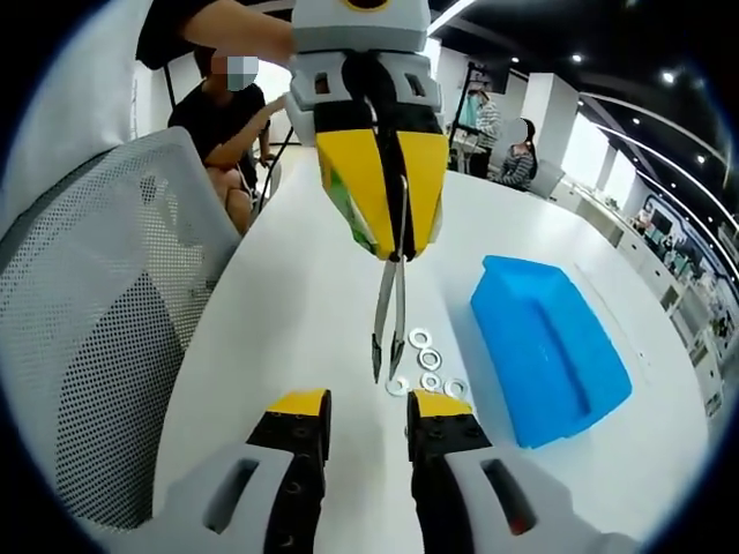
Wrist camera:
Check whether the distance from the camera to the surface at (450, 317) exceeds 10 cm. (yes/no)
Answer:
Yes
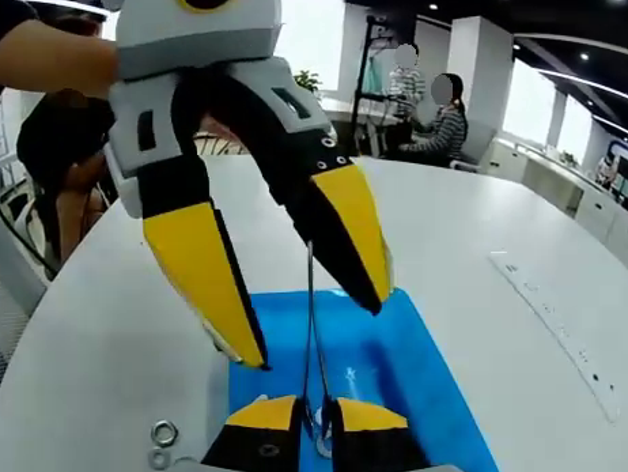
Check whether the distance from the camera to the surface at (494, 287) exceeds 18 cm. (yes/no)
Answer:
Yes
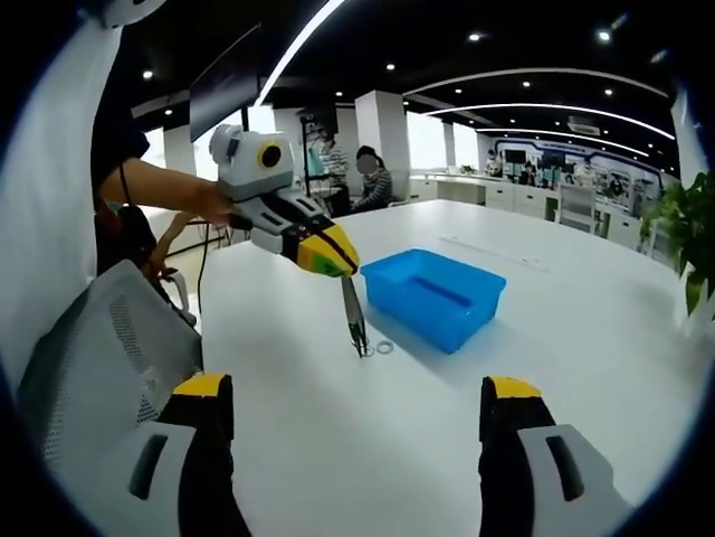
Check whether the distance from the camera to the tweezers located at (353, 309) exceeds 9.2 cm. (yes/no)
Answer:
Yes
